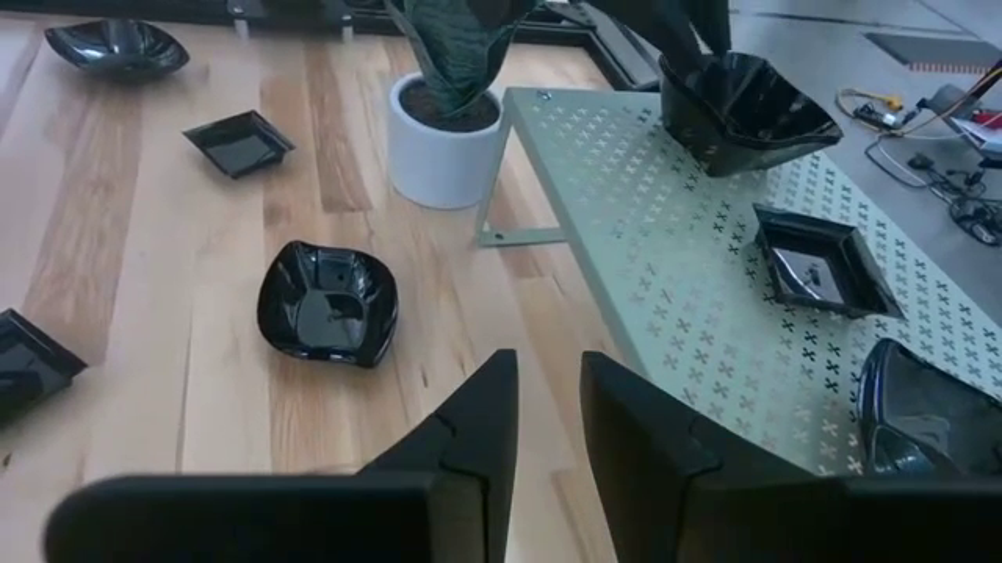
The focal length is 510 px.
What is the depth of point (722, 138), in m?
0.279
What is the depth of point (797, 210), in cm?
29.9
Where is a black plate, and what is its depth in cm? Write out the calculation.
Location: (329, 288)
Opposite edges: (259, 292), (397, 315)
Size in pixels = sqrt((397 - 259)^2 + (315 - 292)^2) = 140 px
Physical size: about 8.7 cm
Distance = focal length * physical size / size in pixels = 510 * 8.7 / 140 = 31.7 cm
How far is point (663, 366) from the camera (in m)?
0.207
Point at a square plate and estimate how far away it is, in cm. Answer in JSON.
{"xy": [241, 141], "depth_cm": 42.1}
